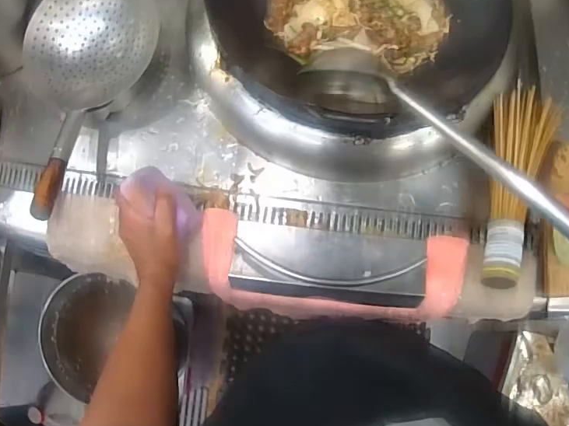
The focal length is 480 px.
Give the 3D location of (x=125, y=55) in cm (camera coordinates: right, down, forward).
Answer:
(-27.1, -25.8, 74.3)

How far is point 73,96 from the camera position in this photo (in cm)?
71.3

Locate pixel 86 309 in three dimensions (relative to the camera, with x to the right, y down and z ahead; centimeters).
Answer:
(-40.1, 20.1, 89.7)

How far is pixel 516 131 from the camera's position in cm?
62.4

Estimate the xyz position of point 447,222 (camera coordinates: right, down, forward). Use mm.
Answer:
(241, 18, 686)

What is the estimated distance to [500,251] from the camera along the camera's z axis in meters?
0.573

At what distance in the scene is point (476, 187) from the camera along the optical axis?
69.8 cm

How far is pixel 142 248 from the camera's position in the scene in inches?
22.43

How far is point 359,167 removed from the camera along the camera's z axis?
2.371ft

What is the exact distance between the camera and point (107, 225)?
2.129ft

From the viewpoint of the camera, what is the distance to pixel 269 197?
2.324ft

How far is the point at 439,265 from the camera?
604 mm
